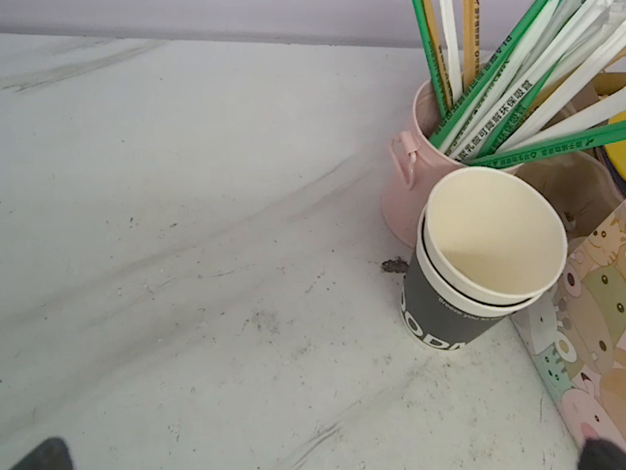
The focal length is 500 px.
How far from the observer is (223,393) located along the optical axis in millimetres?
372

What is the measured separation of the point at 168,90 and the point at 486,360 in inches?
14.97

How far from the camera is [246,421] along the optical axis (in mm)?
365

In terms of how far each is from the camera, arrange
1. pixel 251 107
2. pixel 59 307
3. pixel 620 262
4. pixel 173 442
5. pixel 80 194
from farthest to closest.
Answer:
pixel 251 107 → pixel 80 194 → pixel 59 307 → pixel 173 442 → pixel 620 262

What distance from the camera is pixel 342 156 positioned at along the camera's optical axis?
1.601 feet

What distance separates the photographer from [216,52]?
0.541m

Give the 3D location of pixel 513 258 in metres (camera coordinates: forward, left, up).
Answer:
(0.339, -0.136, -0.014)

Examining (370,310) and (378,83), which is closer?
(370,310)

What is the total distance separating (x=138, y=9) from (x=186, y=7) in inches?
2.08

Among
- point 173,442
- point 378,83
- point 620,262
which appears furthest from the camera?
point 378,83

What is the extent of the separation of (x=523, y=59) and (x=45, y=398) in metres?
0.403

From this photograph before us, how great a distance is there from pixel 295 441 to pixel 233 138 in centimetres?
26.0

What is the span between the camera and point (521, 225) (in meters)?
0.332

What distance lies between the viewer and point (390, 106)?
0.526 metres

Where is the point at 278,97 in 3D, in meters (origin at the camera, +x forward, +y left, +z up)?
(0.517, 0.036, 0.137)

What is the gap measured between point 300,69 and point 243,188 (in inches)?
6.34

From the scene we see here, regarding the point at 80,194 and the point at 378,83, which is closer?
the point at 80,194

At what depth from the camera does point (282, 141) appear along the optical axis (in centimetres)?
48.9

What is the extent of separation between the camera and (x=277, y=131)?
49.4 cm

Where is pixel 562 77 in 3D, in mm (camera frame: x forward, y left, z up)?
(346, -179, 107)

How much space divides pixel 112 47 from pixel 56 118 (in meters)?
0.103

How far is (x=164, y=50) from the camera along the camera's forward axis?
535 millimetres

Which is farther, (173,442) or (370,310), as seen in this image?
(370,310)
